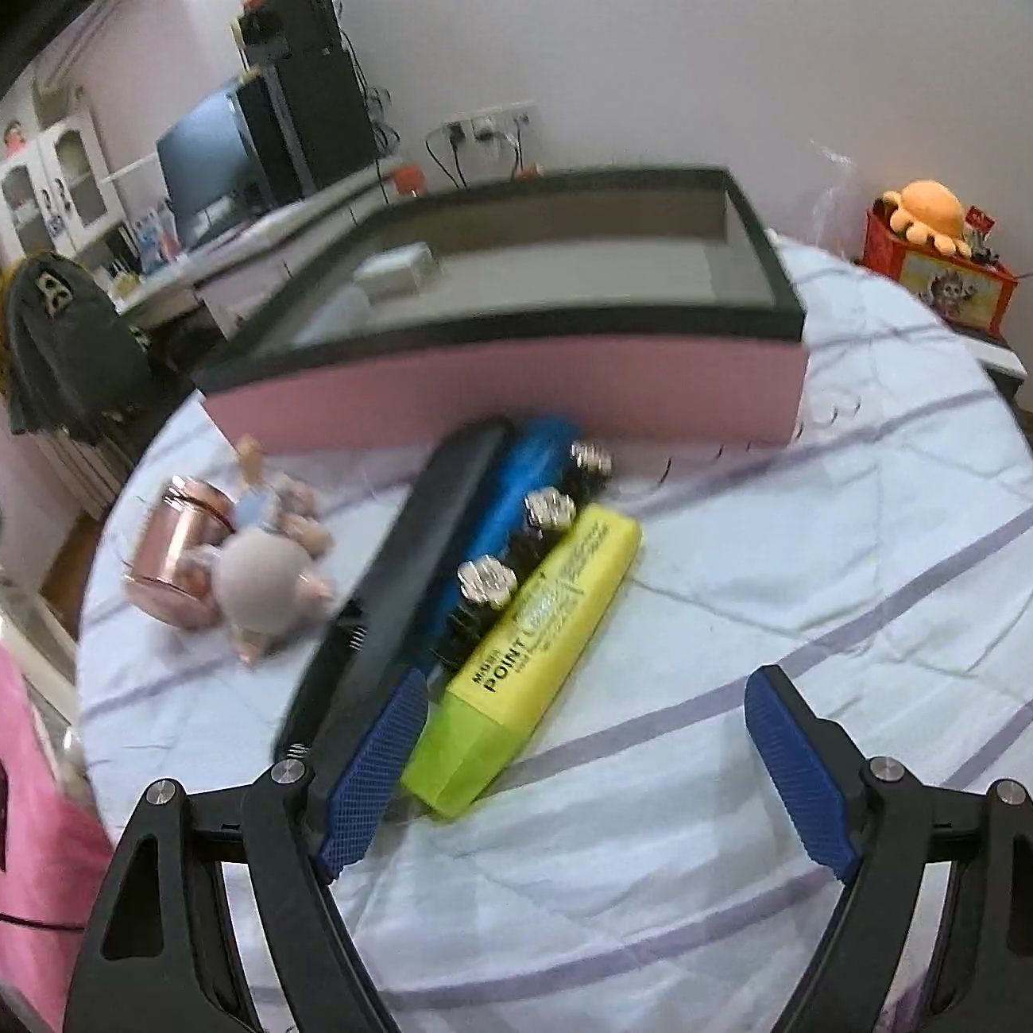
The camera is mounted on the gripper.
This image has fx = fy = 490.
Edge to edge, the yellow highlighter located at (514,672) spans 2.4 cm.
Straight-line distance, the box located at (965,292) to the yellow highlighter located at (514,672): 113.2 cm.
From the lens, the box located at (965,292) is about 68.2 cm away.
